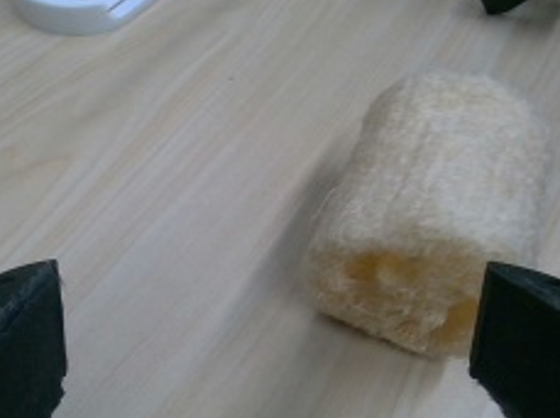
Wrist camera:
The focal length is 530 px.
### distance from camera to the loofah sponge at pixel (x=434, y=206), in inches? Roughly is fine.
Roughly 5 in.

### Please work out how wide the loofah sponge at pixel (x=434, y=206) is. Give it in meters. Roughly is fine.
I'd estimate 0.05 m.

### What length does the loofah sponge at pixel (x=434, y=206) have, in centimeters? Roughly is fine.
It comes to about 9 cm.

